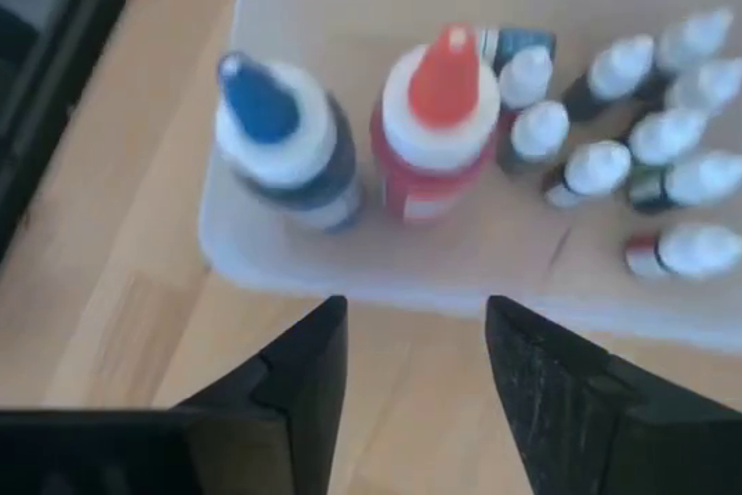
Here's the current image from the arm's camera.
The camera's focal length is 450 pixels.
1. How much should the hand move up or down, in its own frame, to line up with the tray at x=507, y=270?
It's 0.021 m down.
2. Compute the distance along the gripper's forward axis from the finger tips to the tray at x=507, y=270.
That'd be 0.083 m.
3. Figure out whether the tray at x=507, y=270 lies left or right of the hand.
I'd say right.
